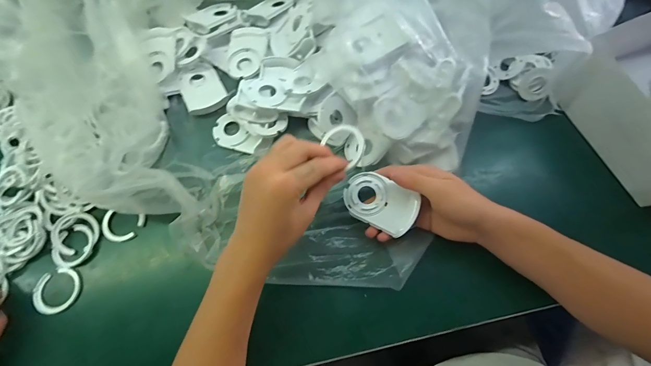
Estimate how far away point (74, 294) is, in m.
0.361
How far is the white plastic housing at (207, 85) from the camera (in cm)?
45.1
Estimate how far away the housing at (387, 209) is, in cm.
35.2
